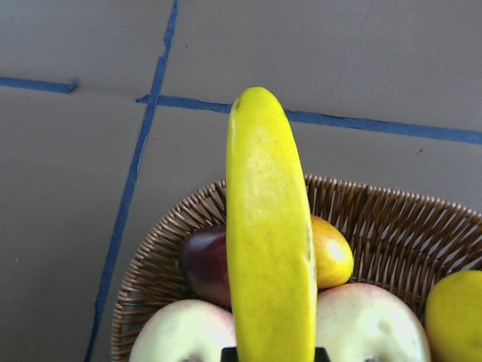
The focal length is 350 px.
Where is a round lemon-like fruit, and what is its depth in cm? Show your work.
Pixel: (334, 254)
Edges: (330, 224), (336, 285)
Apparent size = √((336 − 330)² + (285 − 224)²) = 61 px
Actual size ≈ 4.1 cm
Distance = focal length × actual size / apparent size = 350 × 4.1 / 61 = 23.5 cm
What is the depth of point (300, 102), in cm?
31.2
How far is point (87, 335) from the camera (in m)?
0.303
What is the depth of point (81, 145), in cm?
34.2
